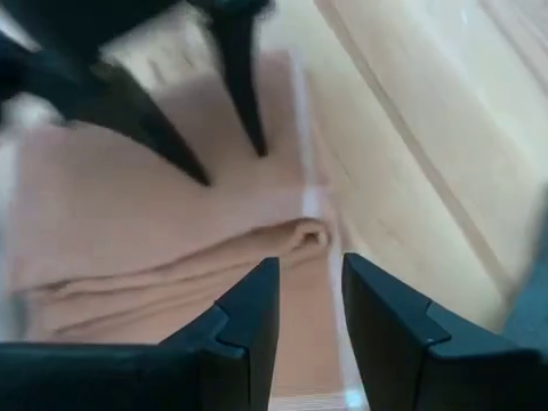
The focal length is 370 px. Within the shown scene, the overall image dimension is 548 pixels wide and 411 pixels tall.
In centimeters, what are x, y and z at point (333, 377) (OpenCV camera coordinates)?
(2.8, 8.1, 17.1)

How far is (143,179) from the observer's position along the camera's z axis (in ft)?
0.691

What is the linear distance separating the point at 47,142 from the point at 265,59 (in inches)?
5.68

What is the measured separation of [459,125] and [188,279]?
0.162 m

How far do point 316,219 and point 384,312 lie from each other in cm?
11.2

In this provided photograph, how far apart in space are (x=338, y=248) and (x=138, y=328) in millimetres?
112

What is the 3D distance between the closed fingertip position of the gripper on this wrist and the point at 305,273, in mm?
82

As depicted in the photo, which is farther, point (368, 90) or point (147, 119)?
point (368, 90)

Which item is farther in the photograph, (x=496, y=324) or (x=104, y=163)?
(x=104, y=163)

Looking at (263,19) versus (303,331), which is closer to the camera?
(303,331)

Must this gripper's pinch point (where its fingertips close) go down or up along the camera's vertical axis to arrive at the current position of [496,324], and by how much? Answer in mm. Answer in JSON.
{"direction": "down", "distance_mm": 32}

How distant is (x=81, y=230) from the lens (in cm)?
20.5

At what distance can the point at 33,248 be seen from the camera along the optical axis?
0.205m

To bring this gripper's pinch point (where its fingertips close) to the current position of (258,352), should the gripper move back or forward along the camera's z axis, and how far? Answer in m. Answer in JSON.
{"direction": "back", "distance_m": 0.044}

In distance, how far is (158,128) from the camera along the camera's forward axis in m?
0.165

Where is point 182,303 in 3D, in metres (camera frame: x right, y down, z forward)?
(-0.047, 0.050, 0.191)

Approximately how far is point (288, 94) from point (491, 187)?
0.121 meters

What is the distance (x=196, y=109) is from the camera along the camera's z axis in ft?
0.741

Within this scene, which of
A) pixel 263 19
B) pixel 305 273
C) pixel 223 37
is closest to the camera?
pixel 223 37

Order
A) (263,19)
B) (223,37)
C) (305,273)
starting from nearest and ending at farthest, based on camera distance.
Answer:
(223,37), (305,273), (263,19)

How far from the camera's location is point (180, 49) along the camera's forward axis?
26.4 centimetres

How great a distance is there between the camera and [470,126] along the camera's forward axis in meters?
0.189

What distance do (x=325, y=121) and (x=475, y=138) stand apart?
7.9 cm

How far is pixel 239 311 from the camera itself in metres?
0.070

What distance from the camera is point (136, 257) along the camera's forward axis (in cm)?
19.2

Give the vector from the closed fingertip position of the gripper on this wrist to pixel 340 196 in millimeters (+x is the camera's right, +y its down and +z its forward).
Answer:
(24, -25, 88)

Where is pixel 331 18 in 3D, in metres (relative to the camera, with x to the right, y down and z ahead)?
(0.037, -0.119, 0.236)
